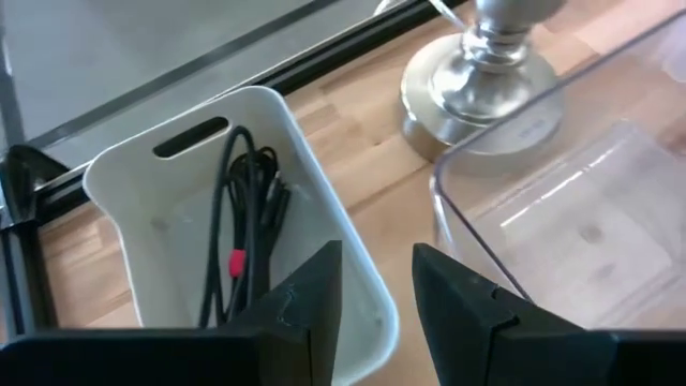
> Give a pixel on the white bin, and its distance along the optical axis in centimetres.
<247, 99>, 24.5 centimeters
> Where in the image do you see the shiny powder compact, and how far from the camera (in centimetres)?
I don't see any shiny powder compact in this image.
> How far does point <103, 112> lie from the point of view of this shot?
145.5 centimeters
